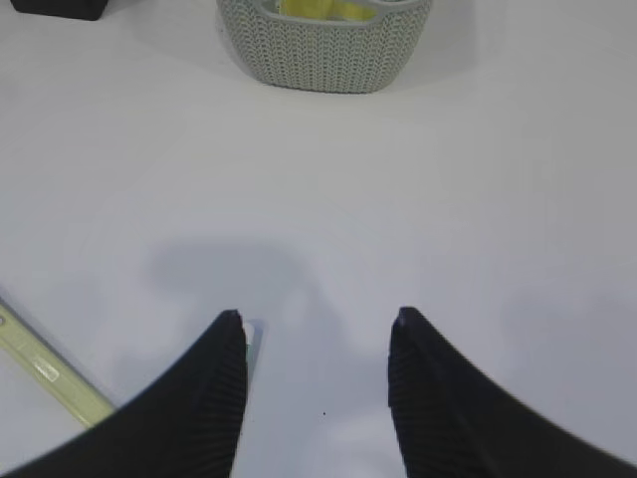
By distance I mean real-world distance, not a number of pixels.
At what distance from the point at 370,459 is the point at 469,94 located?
0.884 feet

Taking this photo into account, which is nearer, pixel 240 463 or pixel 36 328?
pixel 240 463

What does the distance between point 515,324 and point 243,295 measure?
165mm

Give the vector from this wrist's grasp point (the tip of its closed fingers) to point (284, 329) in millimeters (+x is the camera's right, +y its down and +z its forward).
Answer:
(-20, 39, 169)

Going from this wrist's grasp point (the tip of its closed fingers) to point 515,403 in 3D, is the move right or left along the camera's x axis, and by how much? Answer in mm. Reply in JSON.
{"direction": "right", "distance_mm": 32}

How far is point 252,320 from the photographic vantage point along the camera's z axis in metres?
0.29

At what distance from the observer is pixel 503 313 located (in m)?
0.30

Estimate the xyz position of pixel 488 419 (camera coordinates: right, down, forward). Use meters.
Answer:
(0.025, 0.029, 0.073)

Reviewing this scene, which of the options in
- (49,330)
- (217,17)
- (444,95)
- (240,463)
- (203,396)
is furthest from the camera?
(217,17)

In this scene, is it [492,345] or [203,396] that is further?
[492,345]

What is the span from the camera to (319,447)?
10.30 inches

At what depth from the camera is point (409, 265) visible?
1.022 feet

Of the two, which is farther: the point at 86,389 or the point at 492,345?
the point at 492,345

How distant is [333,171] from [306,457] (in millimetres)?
181

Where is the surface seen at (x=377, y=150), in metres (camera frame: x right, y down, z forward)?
(0.042, -0.050, 0.354)

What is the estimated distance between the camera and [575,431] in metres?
0.27

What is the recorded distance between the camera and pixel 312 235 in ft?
1.05

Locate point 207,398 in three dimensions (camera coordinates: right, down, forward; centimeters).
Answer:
(-1.9, 3.0, 8.1)

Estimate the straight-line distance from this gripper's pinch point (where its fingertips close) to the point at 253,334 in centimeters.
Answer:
17.6

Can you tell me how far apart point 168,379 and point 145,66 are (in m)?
0.36

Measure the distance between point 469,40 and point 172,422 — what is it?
407mm

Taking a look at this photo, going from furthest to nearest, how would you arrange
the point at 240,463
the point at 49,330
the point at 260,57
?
the point at 260,57 > the point at 49,330 > the point at 240,463

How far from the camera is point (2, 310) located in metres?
0.28

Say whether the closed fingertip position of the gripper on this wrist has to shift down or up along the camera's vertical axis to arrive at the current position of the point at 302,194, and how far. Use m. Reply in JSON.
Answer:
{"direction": "up", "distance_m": 0.043}

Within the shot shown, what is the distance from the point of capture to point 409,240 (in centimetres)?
32.0

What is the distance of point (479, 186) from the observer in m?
0.34

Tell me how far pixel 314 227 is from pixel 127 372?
0.14 m
